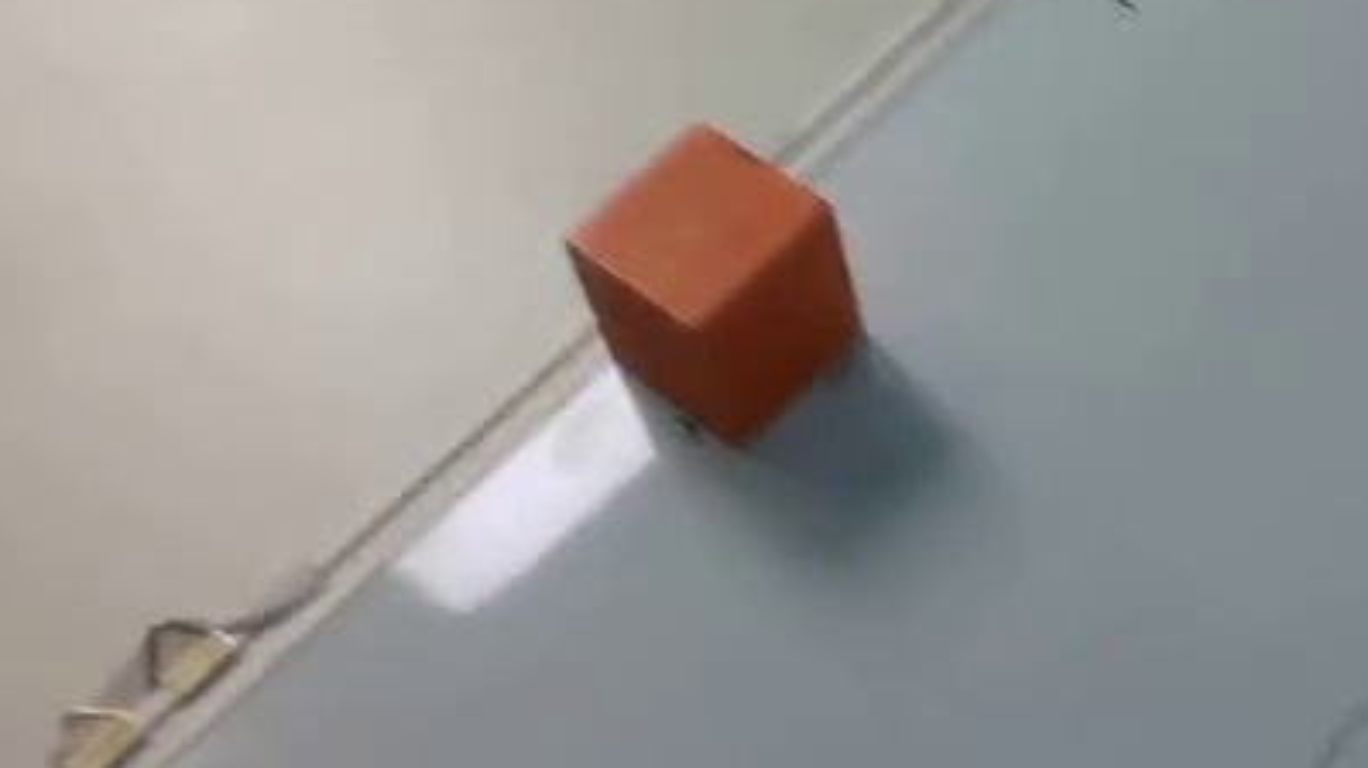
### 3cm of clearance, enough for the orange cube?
nope

